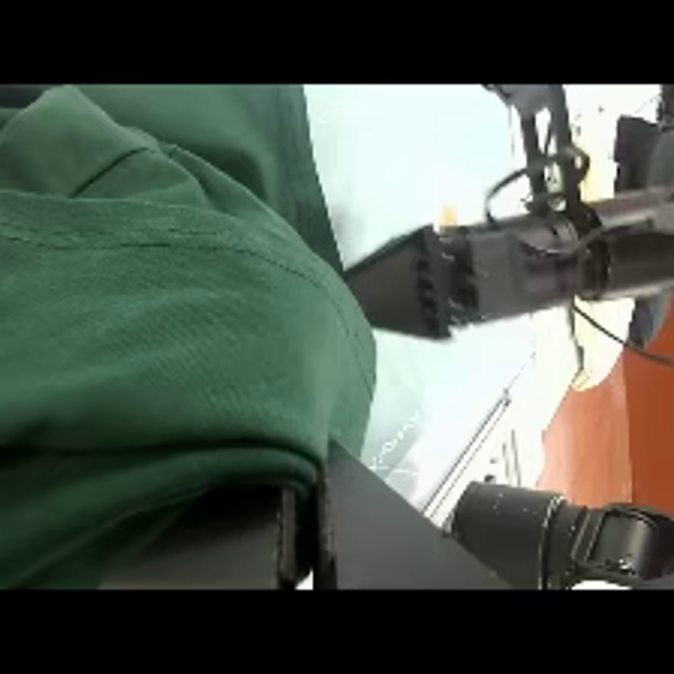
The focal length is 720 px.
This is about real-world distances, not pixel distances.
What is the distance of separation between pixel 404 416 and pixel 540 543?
0.437 ft

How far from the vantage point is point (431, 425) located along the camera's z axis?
22.82 inches

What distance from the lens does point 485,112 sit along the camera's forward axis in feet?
2.181

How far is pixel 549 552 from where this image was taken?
20.59 inches

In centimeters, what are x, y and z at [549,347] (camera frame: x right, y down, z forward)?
(27.6, -0.1, 85.0)

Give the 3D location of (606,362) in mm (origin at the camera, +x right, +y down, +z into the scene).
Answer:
(423, 20, 1046)

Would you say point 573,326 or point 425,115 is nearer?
point 425,115

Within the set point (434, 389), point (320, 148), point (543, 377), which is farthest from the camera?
point (543, 377)

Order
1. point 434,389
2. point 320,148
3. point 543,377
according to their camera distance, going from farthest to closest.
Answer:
point 543,377 > point 434,389 > point 320,148

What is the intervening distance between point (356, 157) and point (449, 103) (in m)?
0.166

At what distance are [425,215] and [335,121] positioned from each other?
5.44 inches

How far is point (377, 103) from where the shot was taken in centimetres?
49.6

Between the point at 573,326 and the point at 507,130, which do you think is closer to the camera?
the point at 507,130

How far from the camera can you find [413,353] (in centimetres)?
55.2

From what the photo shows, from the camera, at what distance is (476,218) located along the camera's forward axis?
65.3cm

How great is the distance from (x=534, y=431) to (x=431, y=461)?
26.4 centimetres

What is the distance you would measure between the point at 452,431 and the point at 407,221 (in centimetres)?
19.0

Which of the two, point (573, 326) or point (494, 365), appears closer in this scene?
point (494, 365)

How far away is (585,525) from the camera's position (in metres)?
0.512

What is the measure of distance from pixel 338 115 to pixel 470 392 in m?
0.296

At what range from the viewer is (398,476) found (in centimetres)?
53.4

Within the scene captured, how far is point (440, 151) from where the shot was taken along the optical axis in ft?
1.915

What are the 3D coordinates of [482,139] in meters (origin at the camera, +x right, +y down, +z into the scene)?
(0.154, -0.191, 0.659)
